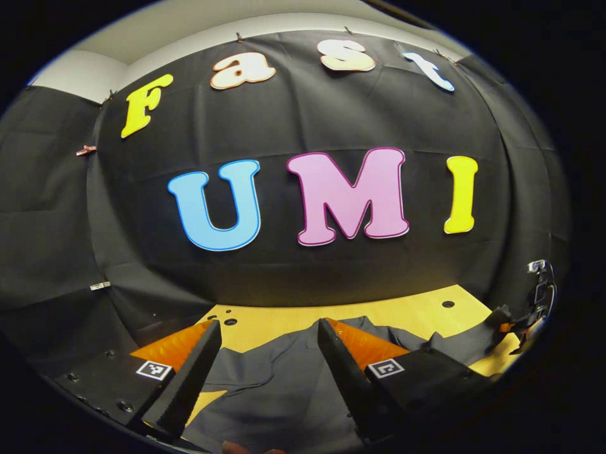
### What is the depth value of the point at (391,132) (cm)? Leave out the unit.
50.6

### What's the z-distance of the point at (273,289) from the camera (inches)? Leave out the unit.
28.5

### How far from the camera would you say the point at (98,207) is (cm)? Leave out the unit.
54.3

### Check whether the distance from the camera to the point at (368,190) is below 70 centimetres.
Yes.

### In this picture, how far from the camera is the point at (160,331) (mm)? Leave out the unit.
667

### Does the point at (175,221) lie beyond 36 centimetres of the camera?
Yes.

